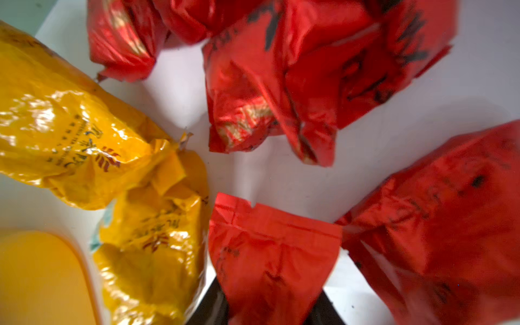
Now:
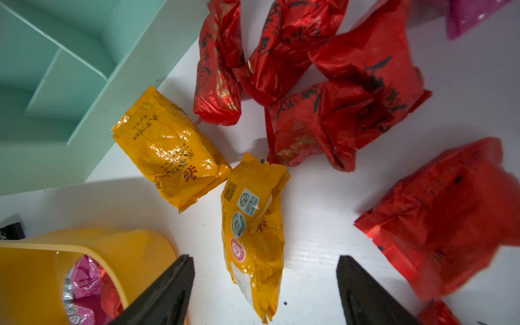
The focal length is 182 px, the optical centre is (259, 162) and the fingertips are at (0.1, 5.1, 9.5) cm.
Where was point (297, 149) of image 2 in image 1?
[247, 124]
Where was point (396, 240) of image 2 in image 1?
[380, 261]
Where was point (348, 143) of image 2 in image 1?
[326, 118]
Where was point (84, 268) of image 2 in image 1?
out of view
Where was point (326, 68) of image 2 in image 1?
out of view
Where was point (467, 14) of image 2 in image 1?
out of view
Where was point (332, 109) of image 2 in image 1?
[303, 50]
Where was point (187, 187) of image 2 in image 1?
[108, 180]
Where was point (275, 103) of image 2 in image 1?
[210, 40]
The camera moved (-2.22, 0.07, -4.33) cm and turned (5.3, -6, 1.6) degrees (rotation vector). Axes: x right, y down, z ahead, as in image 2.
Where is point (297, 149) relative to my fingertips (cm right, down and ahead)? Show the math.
In image 1: (247, 124)
Lens distortion: small
With the camera's turn undone = (247, 124) rotated by (-5.3, 6, -1.6) degrees = (265, 141)
Shift in x = 265 - 297 = -32 px
Pixels from centre = 265 - 259 = 6 px
Depth = (focal length * move right - pixels from centre * move ahead) / shift = (182 * (-2.22) - 6 * (-4.33)) / (-32) = (-404.04 - (-25.98)) / (-32) = -378.06 / (-32) = 11.8 cm
Right of the camera = (x - centre x) * depth / focal length = (297 - 259) * 11.8 / 182 = 2.5 cm
Down from the camera = (y - centre y) * depth / focal length = (149 - 162) * 11.8 / 182 = -0.8 cm
From the fingertips = (right, down, depth) - fingertips = (2.5, -0.8, 11.8) - (0.1, 5.1, 9.5) = (2.4, -5.9, 2.3) cm
Between the fingers? no
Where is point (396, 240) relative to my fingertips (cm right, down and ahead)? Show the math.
In image 1: (380, 261)
Lens distortion: small
With the camera's turn undone = (380, 261) rotated by (-5.3, 6, -1.6) degrees = (422, 290)
Shift in y = 290 - 240 = 50 px
Pixels from centre = 290 - 162 = 128 px
Depth = (focal length * move down - pixels from centre * move ahead) / shift = (182 * 0.07 - 128 * (-4.33)) / 50 = (12.74 - (-554.24)) / 50 = 566.98 / 50 = 11.3 cm
Right of the camera ~ 8.5 cm
Down from the camera ~ 4.6 cm
From the fingertips = (right, down, depth) - fingertips = (8.5, 4.6, 11.3) - (0.1, 5.1, 9.5) = (8.4, -0.5, 1.8) cm
Between the fingers? no
